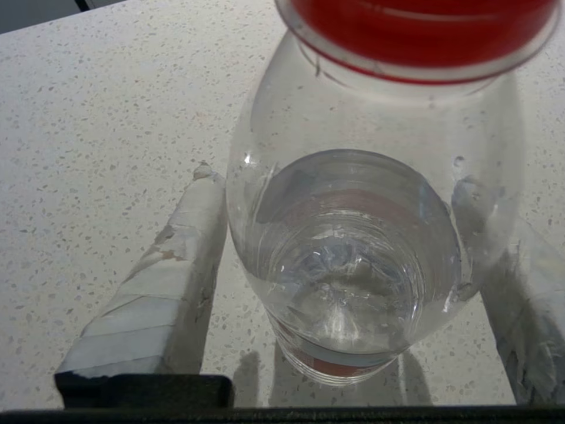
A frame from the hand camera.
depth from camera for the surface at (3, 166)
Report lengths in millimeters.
It's roughly 283 millimeters from the lens.
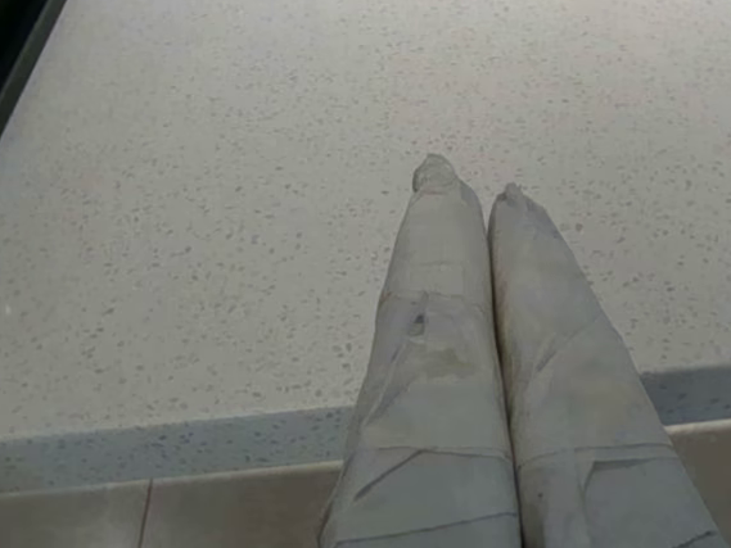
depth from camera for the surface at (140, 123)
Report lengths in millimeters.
It's roughly 498 millimeters from the lens.
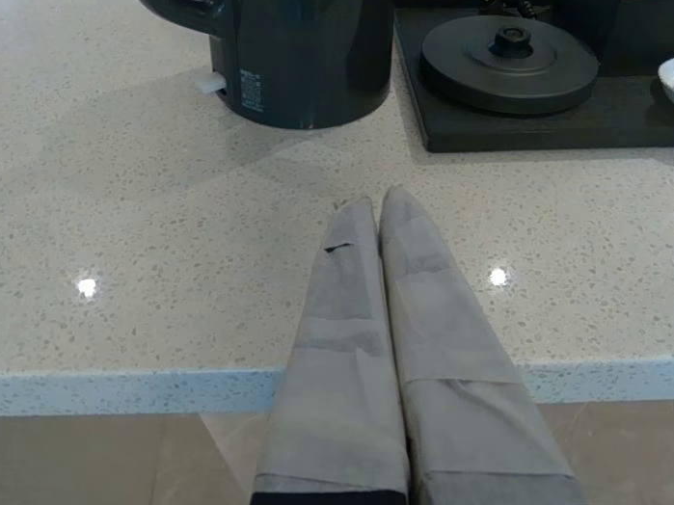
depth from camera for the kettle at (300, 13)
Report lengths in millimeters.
It's roughly 372 millimeters from the lens.
